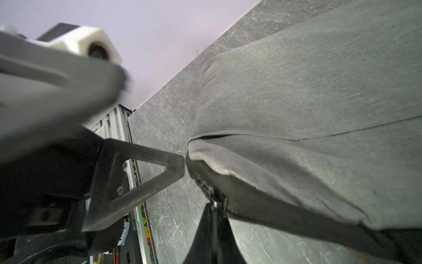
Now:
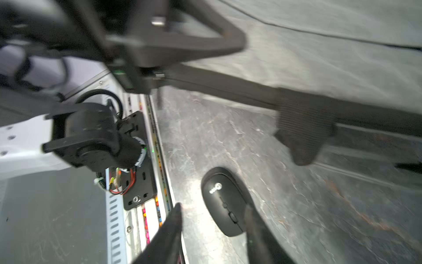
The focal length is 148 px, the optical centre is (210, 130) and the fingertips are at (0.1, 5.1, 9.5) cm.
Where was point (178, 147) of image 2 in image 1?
[163, 214]
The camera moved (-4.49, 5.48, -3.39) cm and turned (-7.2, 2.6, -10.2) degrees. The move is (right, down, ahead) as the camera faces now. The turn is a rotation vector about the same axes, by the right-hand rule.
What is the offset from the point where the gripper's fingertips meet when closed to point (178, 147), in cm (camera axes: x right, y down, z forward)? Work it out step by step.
Match in image 1: (163, 214)
Lens distortion: small, but non-square pixels can throw off triangulation
Depth: about 30.6 cm
Right of the camera: about -6.7 cm
Down from the camera: about 3.3 cm
From the fingertips = (right, down, depth) - fingertips = (-6.7, 3.3, 30.6) - (0.1, 5.1, 9.5) = (-6.8, -1.8, 21.1) cm
Would closing now pinch that exact spot? no
